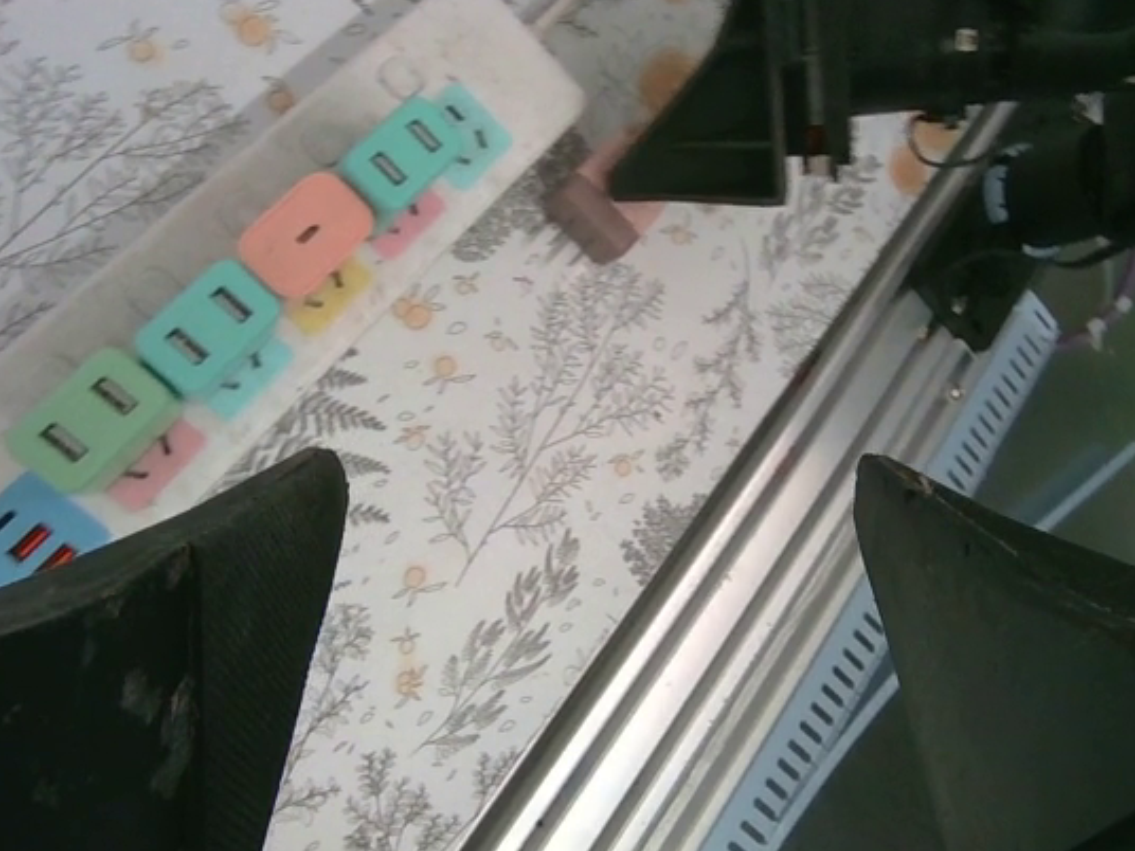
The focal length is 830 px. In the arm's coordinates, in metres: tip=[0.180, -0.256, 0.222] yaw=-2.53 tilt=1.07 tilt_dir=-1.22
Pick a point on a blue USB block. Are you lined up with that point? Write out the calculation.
Blue USB block: pixel (204, 335)
Where the gripper would land, going straight down: (383, 474)
Error right in the picture ≈ -0.069 m
Error up in the picture ≈ 0.041 m
Picture right, in the arm's axes = (cos(yaw), sin(yaw)) = (cos(-2.53), sin(-2.53)) = (-0.819, -0.574)
Picture up, in the arm's axes = (-sin(yaw), cos(yaw)) = (0.574, -0.819)
Move = error right × picture right + error up × picture up = -0.069 × (-0.819, -0.574) + 0.041 × (0.574, -0.819) = (0.080, 0.006) m
New position = tip + move = (0.180, -0.256) + (0.080, 0.006) = (0.260, -0.250) m
Distance to move = √(0.080² + 0.006²) = 0.080 m
Lined up (within 0.02 m)? 0.080 ≥ 0.02, so no
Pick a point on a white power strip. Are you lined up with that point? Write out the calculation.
White power strip: pixel (462, 39)
Where the gripper would land, going straight down: (383, 474)
Error right in the picture ≈ 0.019 m
Error up in the picture ≈ 0.178 m
Picture right, in the arm's axes = (cos(yaw), sin(yaw)) = (cos(-2.53), sin(-2.53)) = (-0.819, -0.574)
Picture up, in the arm's axes = (-sin(yaw), cos(yaw)) = (0.574, -0.819)
Move = error right × picture right + error up × picture up = 0.019 × (-0.819, -0.574) + 0.178 × (0.574, -0.819) = (0.087, -0.157) m
New position = tip + move = (0.180, -0.256) + (0.087, -0.157) = (0.267, -0.413) m
Distance to move = √(0.087² + (-0.157)²) = 0.179 m
Lined up (within 0.02 m)? 0.179 ≥ 0.02, so no
